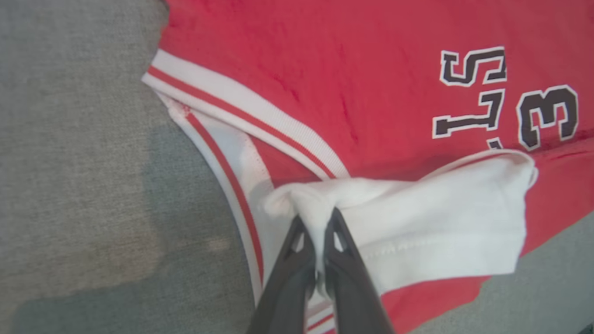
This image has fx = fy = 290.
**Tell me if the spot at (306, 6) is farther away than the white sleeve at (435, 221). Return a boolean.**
true

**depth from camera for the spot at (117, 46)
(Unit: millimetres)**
About 128 millimetres.

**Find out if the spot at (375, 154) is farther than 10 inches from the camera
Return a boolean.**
false

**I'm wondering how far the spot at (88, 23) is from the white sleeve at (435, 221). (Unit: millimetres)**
Around 166 millimetres.

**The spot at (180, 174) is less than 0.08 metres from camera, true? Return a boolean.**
false

